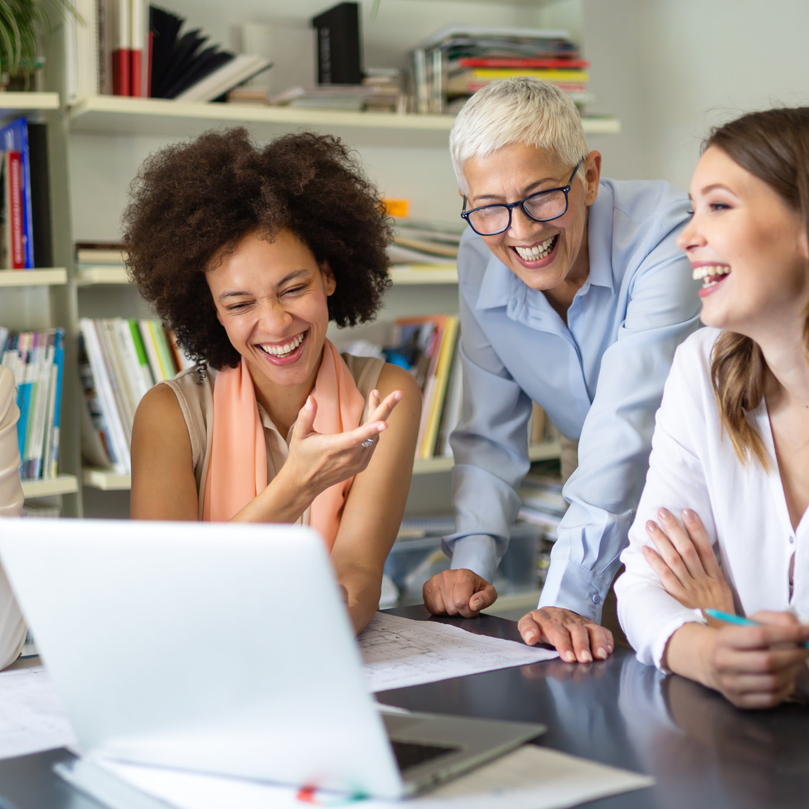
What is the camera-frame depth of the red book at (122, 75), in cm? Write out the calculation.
Edge pixels: (121, 48), (122, 95)
Actual size parallel to the image plane ≈ 11.3 cm
Apparent size = √((122 - 121)² + (95 - 48)²) = 47 px
Focal length ≈ 1050 px
Depth = focal length × actual size / apparent size = 1050 × 11.3 / 47 = 252.4 cm
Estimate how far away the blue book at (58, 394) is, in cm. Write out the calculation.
Edge pixels: (59, 329), (55, 476)
Actual size parallel to the image plane ≈ 34.5 cm
Apparent size = √((59 - 55)² + (476 - 329)²) = 147 px
Depth = focal length × actual size / apparent size = 1050 × 34.5 / 147 = 246.4 cm
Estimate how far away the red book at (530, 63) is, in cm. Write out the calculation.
Edge pixels: (458, 62), (587, 62)
Actual size parallel to the image plane ≈ 35.1 cm
Apparent size = 587 - 458 = 129 px
Depth = focal length × actual size / apparent size = 1050 × 35.1 / 129 = 285.7 cm
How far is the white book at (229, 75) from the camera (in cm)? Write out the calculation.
Edge pixels: (186, 101), (262, 56)
Actual size parallel to the image plane ≈ 21.6 cm
Apparent size = √((262 - 186)² + (101 - 56)²) = 88 px
Depth = focal length × actual size / apparent size = 1050 × 21.6 / 88 = 257.7 cm
